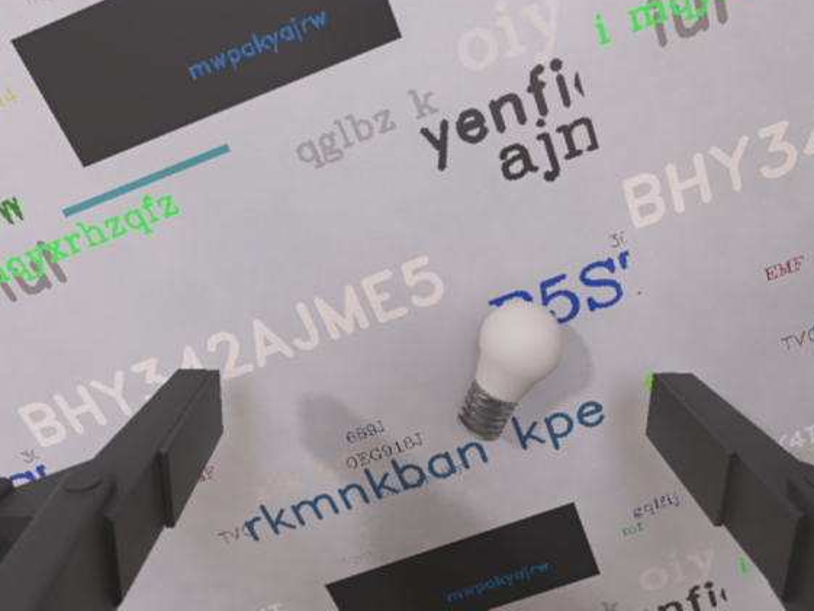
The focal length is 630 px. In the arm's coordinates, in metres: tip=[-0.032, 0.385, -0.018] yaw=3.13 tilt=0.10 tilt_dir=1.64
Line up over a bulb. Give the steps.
Bulb: at (510, 365)
Where the gripper would land: (430, 343)
Offset right in the image ≈ 0.016 m
Offset up in the image ≈ 0.004 m
Image right, in the arm's axes = (cos(yaw), sin(yaw)) = (cos(3.13), sin(3.13)) = (-1.000, 0.012)
Image up, in the arm's axes = (-sin(yaw), cos(yaw)) = (-0.012, -1.000)
Move = offset right · image right + offset up · image up = 0.016 · (-1.000, 0.012) + 0.004 · (-0.012, -1.000) = (-0.016, -0.004) m
New position = tip + move = (-0.032, 0.385) + (-0.016, -0.004) = (-0.048, 0.381) m
Distance to move = √((-0.016)² + (-0.004)²) = 0.016 m
Lined up already (within 0.02 m)? 0.016 < 0.02, so yes
